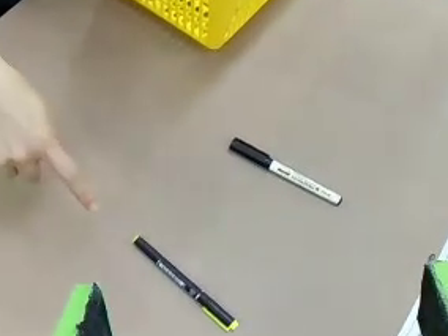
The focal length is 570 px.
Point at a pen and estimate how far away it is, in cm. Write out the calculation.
Position in the image: (172, 272)
Edge pixels: (134, 239), (234, 328)
Size in pixels = sqrt((234 - 134)^2 + (328 - 239)^2) = 134 px
True size: about 13.3 cm
Distance from the camera = focal length * true size / size in pixels = 570 * 13.3 / 134 = 56.6 cm
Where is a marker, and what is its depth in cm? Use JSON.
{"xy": [238, 145], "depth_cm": 62.7}
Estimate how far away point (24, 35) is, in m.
0.66
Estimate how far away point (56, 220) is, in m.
0.56
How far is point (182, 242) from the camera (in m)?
0.57
